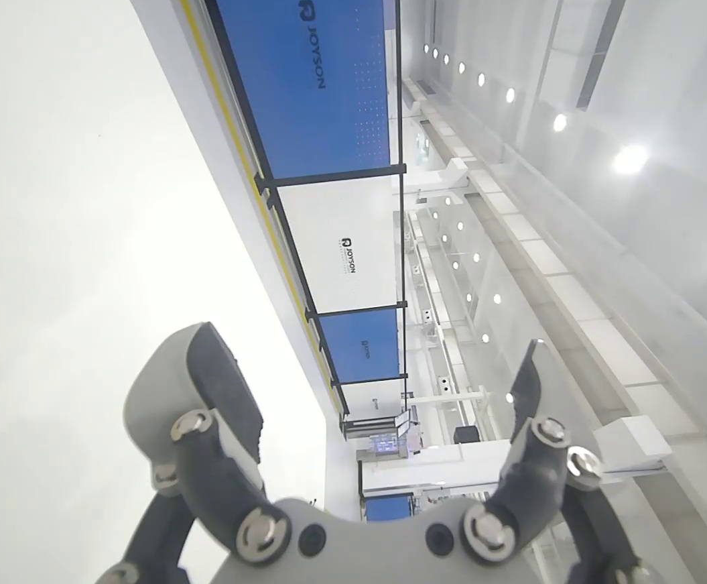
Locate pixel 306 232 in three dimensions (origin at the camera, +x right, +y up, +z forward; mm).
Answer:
(-285, 362, 1903)

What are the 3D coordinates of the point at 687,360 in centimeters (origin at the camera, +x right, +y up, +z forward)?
(320.4, -66.0, 265.7)

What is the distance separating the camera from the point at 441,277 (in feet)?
20.24

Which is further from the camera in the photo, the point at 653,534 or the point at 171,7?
the point at 653,534

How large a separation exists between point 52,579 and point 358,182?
170.8cm

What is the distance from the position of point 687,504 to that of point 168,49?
190.08 inches

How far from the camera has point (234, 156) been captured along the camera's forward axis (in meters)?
1.89

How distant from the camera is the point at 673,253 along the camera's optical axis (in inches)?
102.08

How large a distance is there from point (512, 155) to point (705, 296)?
3.18 metres

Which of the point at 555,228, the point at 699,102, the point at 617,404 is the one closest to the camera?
the point at 699,102

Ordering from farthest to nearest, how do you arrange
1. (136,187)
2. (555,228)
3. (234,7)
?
(555,228) → (234,7) → (136,187)

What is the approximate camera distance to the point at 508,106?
15.016ft

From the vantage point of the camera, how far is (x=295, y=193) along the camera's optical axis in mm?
1738

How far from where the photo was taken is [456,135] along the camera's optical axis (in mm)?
6062

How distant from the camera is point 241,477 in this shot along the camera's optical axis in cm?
7.0

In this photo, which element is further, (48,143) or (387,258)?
(387,258)

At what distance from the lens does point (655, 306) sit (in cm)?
288.8

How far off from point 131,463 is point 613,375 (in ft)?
13.78

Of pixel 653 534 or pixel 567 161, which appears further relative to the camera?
pixel 567 161

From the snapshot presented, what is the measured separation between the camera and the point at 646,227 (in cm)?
279.9

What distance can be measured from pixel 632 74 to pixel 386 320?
3197mm

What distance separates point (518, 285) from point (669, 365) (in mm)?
2064

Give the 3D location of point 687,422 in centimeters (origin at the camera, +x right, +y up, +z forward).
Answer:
(321.3, -125.4, 263.4)
